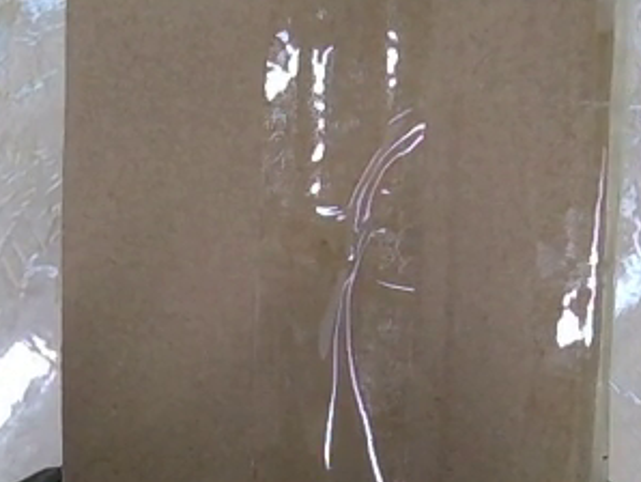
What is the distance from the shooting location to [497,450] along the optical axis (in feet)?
0.306

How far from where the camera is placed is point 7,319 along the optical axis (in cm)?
26.4

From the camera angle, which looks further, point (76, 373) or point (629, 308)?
point (629, 308)

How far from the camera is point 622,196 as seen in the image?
11.63 inches

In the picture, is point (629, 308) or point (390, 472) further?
point (629, 308)

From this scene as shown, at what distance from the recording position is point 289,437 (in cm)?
9.2

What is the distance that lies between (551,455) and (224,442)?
3.7 cm

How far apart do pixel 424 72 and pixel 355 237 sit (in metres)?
0.020

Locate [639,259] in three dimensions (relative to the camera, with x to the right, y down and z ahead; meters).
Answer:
(0.114, 0.007, 0.295)

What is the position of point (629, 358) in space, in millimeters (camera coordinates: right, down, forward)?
(111, 42, 292)

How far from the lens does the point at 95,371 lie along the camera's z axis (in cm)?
9.2

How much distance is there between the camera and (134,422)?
3.61 inches

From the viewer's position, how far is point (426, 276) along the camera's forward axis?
0.308 feet

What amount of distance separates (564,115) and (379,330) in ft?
0.105

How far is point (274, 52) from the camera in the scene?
94mm

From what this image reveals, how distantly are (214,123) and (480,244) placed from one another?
0.032 m

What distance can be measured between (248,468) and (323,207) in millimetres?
30

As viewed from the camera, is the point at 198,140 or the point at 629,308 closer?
the point at 198,140

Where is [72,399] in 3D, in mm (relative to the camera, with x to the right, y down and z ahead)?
(-27, 17, 92)

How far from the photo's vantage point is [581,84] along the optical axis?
3.79 inches
